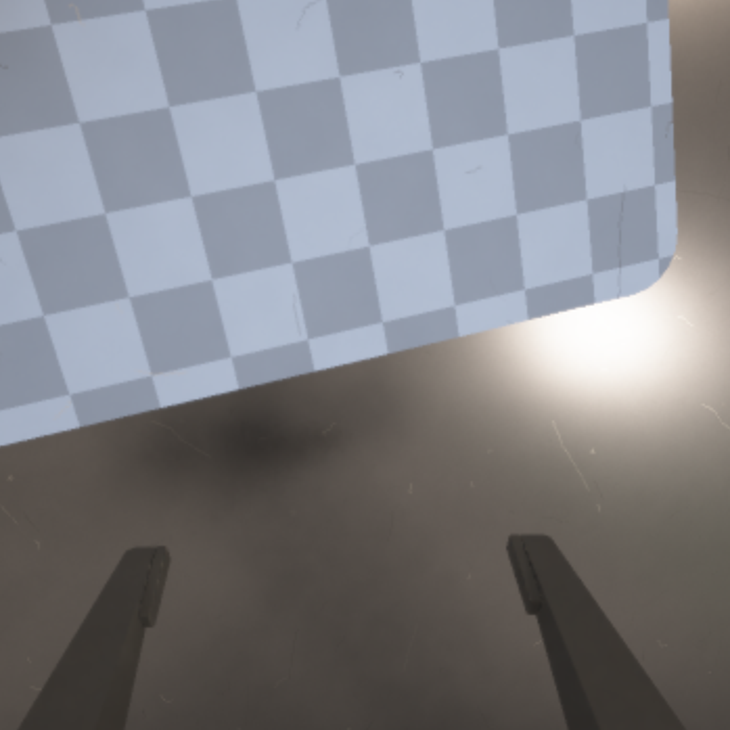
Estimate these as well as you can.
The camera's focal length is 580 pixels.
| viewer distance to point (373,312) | 6.2 in |
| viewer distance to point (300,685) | 7.2 in |
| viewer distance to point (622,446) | 7.4 in |
